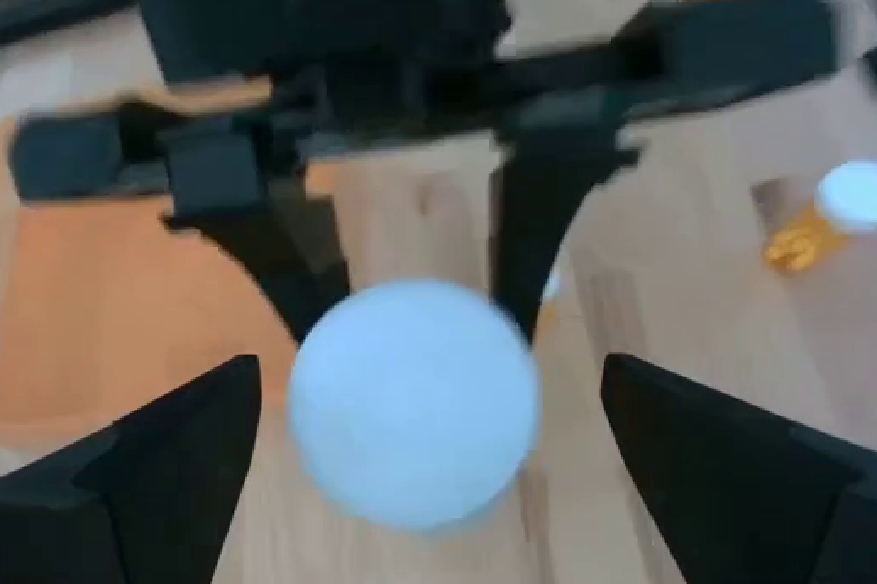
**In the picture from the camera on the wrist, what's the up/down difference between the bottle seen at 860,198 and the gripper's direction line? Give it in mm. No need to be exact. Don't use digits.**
Up: seventeen millimetres

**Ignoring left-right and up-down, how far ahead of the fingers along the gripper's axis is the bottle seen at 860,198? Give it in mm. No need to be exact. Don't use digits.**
One hundred four millimetres

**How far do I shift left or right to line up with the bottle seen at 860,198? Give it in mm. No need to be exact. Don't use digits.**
Right: one hundred sixty-six millimetres

